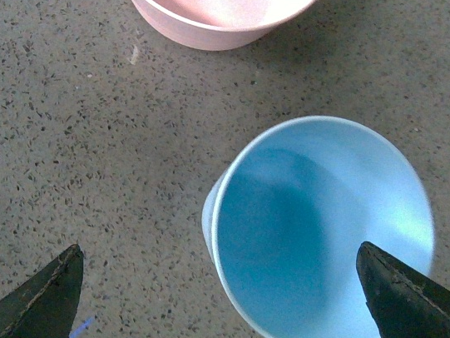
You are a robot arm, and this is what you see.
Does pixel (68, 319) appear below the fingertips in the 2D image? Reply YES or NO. YES.
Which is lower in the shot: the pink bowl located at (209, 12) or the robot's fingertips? In the shot, the robot's fingertips appear lower than the pink bowl located at (209, 12).
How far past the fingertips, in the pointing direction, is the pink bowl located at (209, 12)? The forward distance from the fingertips along the gripper's pointing direction to the pink bowl located at (209, 12) is 5.4 in.
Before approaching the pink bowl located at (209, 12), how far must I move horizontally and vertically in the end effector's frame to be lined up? The in-plane displacement from the gripper axis to the pink bowl located at (209, 12) amounts to 0.1 in right and 2.3 in up.
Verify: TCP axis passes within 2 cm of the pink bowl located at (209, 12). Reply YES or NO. NO
